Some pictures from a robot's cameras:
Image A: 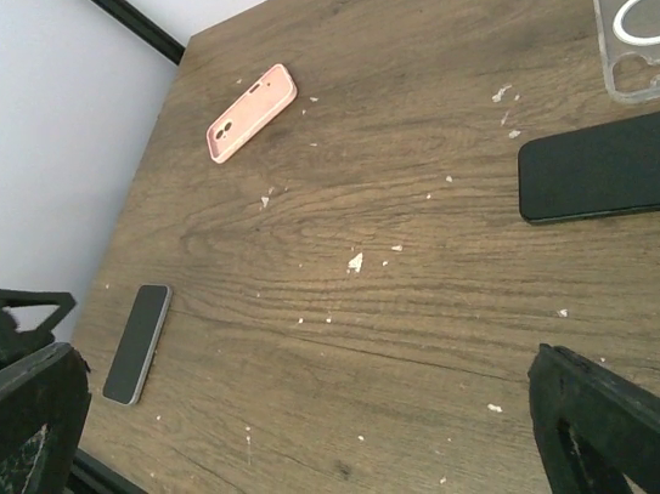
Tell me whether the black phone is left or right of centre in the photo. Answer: right
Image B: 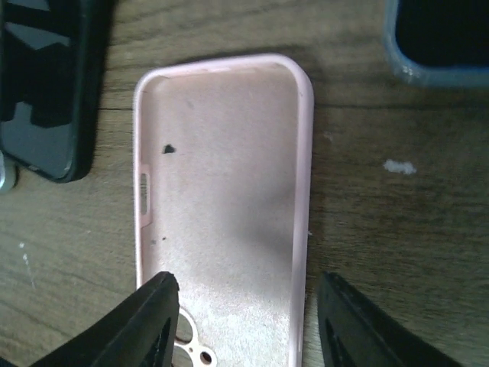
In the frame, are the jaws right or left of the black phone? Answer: right
